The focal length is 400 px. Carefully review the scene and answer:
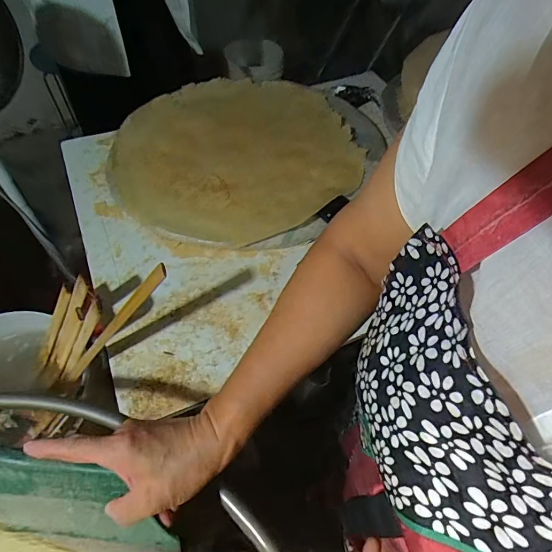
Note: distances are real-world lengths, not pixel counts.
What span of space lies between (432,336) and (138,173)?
0.90 m

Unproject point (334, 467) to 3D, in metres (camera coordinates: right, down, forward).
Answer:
(0.181, 0.590, 1.224)

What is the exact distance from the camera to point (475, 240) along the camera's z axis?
0.18 meters

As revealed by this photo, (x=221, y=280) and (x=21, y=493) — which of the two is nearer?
(x=21, y=493)

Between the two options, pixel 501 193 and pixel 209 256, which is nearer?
pixel 501 193

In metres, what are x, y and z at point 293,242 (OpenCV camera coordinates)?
(0.036, -0.069, 0.822)

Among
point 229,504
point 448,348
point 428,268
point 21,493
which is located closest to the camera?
point 448,348

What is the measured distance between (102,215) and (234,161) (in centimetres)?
32.1

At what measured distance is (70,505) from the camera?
0.34 m

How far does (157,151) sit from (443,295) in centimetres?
95.3

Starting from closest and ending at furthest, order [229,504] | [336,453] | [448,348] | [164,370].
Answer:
[448,348]
[229,504]
[164,370]
[336,453]

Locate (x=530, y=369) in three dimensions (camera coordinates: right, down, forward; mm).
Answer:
(103, 38, 160)

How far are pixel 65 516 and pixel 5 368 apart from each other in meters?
0.51

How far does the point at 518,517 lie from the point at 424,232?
127 mm

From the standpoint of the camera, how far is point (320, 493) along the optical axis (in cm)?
119.8

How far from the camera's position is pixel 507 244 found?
6.54 inches

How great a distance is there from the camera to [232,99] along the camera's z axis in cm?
108.4

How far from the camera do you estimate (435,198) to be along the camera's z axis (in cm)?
21.4

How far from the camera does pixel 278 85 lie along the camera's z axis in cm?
108.3

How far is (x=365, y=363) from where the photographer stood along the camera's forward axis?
23.6cm

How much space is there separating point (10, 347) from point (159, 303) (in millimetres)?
287

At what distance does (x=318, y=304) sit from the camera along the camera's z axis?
0.35 meters

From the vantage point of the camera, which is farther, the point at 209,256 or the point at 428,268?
the point at 209,256
